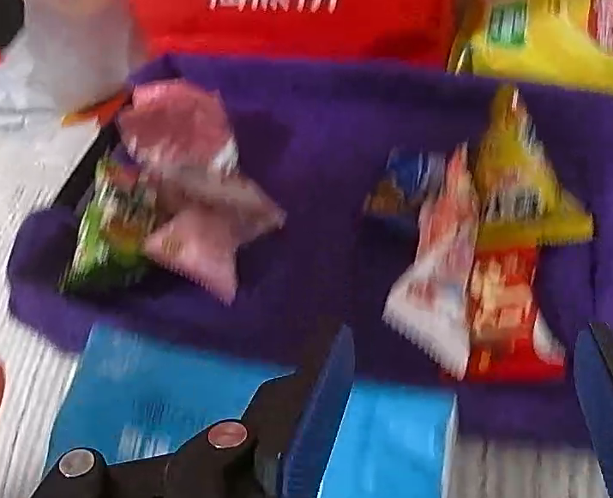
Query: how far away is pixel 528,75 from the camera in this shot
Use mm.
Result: 299
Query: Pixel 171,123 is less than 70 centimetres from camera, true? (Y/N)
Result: Y
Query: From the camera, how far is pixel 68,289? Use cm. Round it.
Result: 26
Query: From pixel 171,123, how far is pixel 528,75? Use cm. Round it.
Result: 22
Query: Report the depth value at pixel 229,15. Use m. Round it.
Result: 0.33
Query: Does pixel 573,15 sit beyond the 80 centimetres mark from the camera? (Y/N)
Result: N
